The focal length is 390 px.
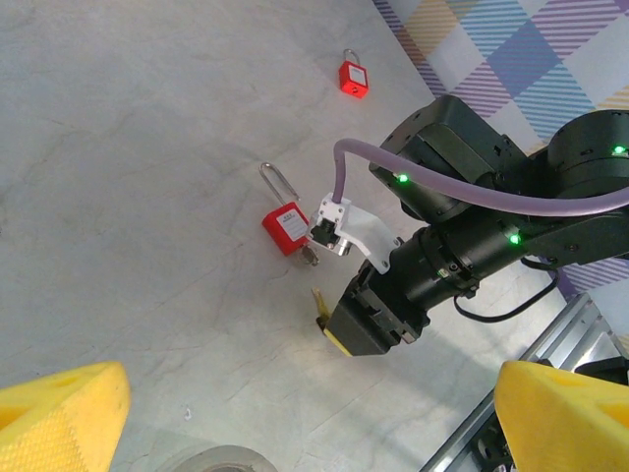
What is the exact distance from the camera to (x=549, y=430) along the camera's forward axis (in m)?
0.074

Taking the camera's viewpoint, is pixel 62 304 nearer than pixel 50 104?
Yes

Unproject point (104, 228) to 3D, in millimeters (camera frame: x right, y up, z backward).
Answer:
(-177, 7, -333)

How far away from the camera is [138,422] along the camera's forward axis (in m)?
0.287

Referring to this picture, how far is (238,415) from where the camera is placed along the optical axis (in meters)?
0.322

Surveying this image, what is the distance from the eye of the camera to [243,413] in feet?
1.063

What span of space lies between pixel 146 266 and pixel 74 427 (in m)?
0.280

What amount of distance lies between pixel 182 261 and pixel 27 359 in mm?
135

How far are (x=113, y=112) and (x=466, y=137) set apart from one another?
33.3cm

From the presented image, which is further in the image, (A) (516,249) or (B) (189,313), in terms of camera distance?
(B) (189,313)

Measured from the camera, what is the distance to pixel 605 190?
19.8 centimetres

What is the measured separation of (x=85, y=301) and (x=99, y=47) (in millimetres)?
275

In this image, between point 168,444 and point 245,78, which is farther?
point 245,78

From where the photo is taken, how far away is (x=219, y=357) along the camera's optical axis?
13.15 inches

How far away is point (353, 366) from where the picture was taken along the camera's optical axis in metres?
0.392

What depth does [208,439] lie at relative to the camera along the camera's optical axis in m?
0.304

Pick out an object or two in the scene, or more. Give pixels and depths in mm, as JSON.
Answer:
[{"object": "white label", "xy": [291, 223], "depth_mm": 402}]

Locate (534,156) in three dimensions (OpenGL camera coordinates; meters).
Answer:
(0.155, 0.055, -0.264)
